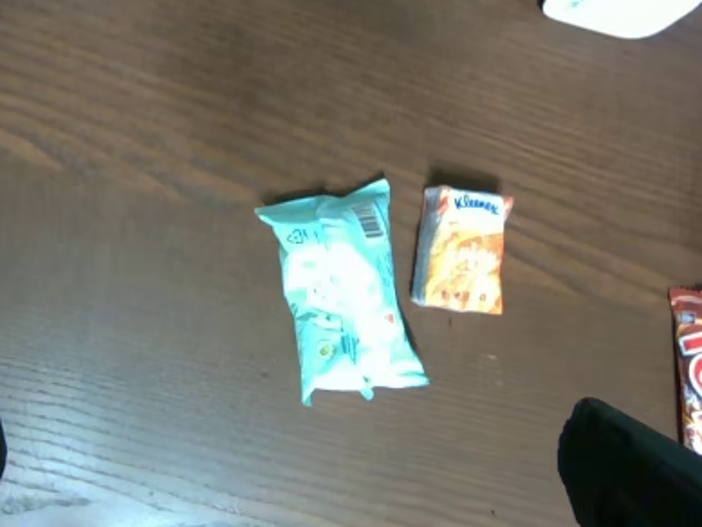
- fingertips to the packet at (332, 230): 244mm.
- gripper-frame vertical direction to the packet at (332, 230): Down.
